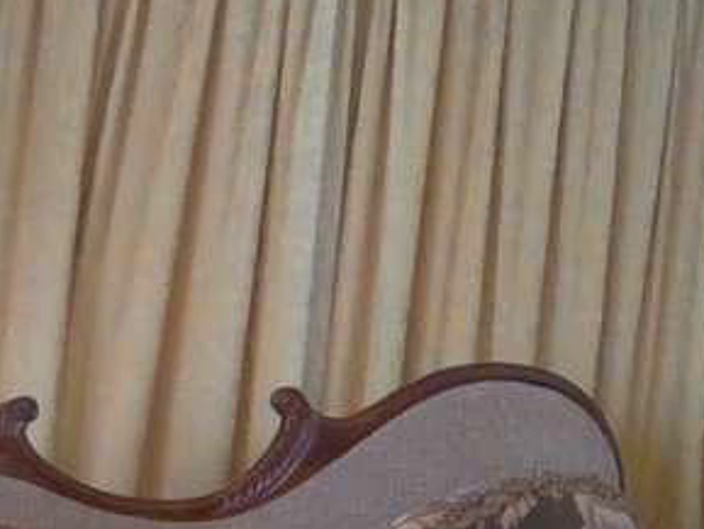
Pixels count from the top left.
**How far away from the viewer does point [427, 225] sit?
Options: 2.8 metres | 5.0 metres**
2.8 metres

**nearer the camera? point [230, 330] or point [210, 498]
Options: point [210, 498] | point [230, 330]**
point [210, 498]

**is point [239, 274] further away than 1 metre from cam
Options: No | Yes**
Yes

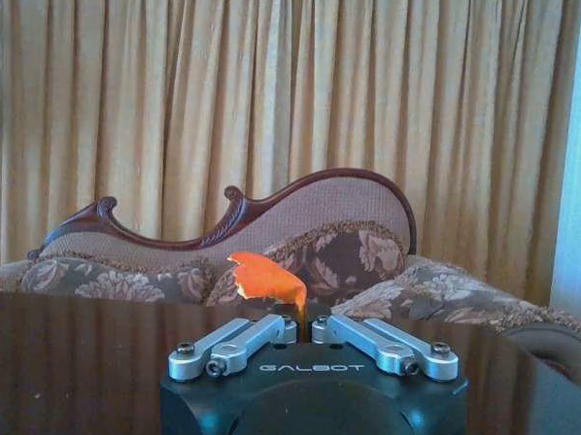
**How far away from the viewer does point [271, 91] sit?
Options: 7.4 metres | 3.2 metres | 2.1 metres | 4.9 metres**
2.1 metres

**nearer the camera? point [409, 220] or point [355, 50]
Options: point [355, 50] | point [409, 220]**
point [409, 220]

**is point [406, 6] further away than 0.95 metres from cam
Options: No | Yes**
Yes

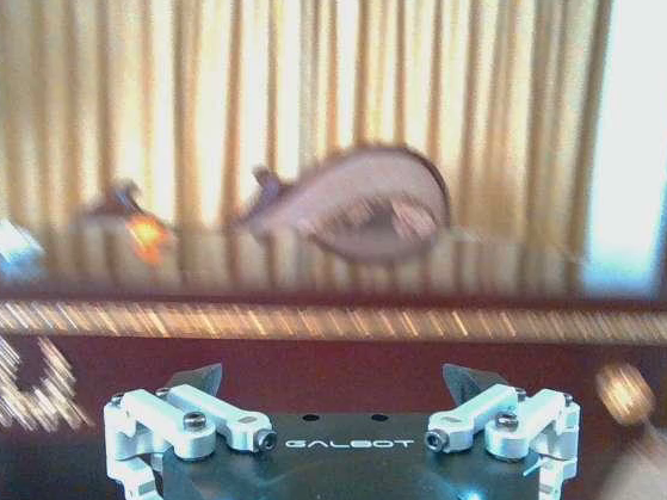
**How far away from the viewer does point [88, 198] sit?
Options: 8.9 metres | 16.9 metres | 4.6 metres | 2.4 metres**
2.4 metres

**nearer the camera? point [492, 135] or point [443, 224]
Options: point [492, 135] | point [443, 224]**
point [443, 224]

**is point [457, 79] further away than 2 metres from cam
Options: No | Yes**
Yes

